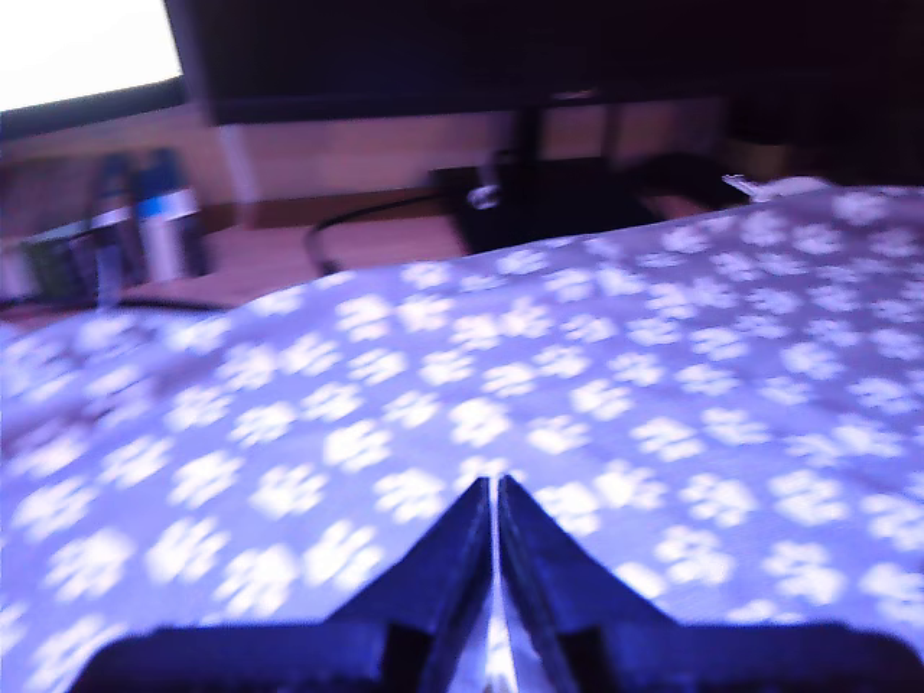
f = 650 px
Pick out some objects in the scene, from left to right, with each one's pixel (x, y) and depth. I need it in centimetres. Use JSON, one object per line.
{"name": "black cable", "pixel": [41, 302], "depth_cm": 47.3}
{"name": "bright white screen", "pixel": [51, 51], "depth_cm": 42.0}
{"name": "black computer monitor", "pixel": [250, 61], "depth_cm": 43.5}
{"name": "black cable", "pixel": [312, 244], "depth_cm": 54.8}

